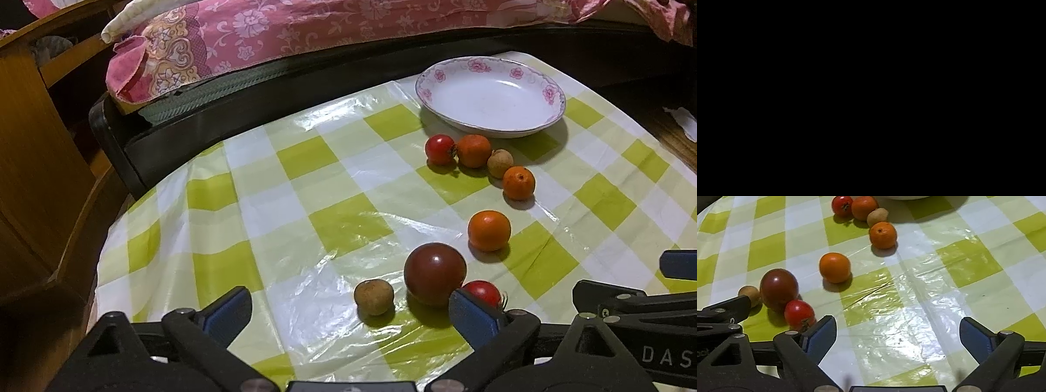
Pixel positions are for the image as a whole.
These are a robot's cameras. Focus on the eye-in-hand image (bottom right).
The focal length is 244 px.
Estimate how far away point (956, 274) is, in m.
0.24
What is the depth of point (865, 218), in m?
0.30
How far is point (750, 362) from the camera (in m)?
0.06
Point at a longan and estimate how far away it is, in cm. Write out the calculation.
Location: (877, 217)
Edges: (867, 220), (888, 213)
Span in the image = √((888 - 867)² + (220 - 213)²) = 22 px
Actual span ≈ 2.7 cm
Distance = focal length · actual span / span in the image = 244 · 2.7 / 22 = 29.9 cm
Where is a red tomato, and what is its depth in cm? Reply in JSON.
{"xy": [842, 205], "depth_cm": 30.1}
